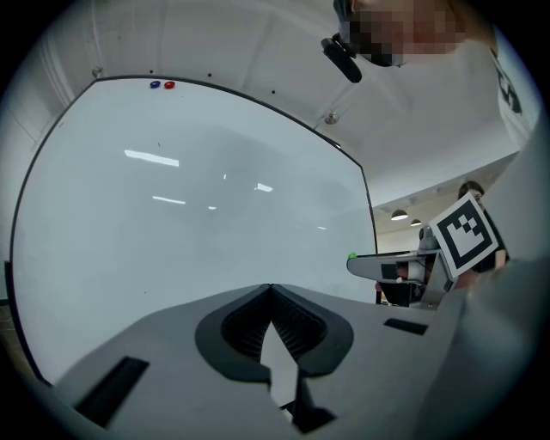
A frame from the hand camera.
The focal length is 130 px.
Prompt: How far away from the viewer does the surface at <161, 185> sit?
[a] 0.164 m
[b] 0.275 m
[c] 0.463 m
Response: a

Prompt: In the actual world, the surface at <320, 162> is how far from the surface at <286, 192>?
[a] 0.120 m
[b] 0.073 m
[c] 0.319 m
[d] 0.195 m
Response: d

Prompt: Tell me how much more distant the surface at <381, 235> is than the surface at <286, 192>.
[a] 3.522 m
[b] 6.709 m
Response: a

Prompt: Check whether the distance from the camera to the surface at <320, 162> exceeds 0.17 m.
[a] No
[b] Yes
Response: b

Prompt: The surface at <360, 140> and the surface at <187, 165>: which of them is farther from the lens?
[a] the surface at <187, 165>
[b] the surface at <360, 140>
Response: b

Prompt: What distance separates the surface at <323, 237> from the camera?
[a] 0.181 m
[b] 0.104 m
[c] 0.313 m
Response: c

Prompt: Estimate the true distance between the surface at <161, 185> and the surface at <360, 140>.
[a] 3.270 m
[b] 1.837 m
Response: a

